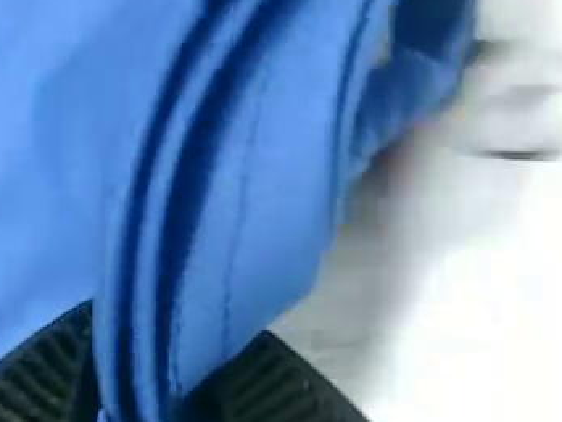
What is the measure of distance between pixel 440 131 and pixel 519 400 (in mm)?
81

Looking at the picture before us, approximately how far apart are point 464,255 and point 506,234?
0.01m

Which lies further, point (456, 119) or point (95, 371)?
point (456, 119)

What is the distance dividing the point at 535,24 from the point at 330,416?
0.14m

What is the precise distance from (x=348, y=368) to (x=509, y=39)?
10.4cm

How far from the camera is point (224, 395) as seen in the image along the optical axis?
107 mm

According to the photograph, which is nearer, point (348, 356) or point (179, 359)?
point (179, 359)

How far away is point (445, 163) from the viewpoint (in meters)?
0.21

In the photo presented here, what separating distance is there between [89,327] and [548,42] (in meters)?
0.15

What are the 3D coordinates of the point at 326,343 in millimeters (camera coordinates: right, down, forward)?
(14, 41, 225)

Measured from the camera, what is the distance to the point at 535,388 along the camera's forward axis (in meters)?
0.22

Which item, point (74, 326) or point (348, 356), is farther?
point (348, 356)

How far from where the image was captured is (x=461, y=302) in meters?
0.22

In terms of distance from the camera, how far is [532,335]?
0.22m

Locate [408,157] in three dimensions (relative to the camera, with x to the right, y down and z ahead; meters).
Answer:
(0.036, -0.015, 0.214)

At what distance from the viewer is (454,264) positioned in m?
0.22

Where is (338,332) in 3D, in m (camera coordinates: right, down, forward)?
(0.017, 0.037, 0.225)

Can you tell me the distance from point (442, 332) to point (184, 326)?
0.13 metres

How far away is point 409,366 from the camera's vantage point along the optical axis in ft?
0.73

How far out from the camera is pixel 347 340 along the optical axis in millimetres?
225

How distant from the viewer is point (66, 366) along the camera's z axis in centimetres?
10.9
